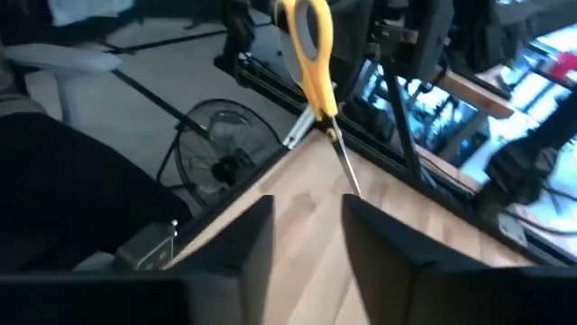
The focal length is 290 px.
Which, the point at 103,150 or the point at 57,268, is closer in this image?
the point at 57,268

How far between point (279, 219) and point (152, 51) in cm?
238.0

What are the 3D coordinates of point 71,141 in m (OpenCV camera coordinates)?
(-0.428, -0.040, 0.580)

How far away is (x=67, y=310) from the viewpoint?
0.037 metres

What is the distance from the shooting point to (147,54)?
225.8 cm

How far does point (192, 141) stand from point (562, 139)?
3.842ft

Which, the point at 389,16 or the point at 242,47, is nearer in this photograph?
the point at 389,16

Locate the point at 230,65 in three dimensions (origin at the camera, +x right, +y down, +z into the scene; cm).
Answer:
(-12.5, -21.4, 65.7)

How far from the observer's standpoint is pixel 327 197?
1.556 ft

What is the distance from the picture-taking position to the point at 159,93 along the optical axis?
1944 mm

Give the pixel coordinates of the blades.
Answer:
(347, 171)

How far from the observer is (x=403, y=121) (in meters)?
0.528

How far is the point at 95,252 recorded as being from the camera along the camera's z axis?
1.941ft

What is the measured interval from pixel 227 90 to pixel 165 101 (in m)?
0.505

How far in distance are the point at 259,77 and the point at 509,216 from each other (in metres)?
0.579

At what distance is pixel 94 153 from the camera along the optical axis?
1.907 ft

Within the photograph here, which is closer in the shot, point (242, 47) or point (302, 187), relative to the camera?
point (302, 187)

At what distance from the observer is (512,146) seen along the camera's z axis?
488 millimetres
